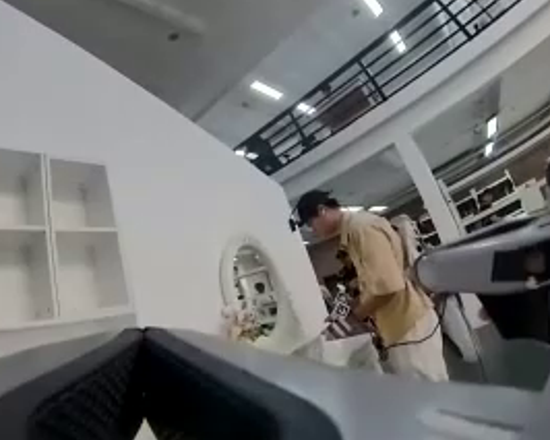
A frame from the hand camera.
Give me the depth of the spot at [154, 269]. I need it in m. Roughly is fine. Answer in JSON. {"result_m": 1.44}
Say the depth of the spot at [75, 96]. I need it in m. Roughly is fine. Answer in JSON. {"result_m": 1.41}
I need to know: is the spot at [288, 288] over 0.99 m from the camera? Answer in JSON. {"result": true}
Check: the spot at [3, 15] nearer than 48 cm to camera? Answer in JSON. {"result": false}
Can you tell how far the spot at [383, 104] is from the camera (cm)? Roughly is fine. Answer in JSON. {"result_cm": 431}
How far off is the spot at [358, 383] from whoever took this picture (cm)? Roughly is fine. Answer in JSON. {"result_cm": 9}
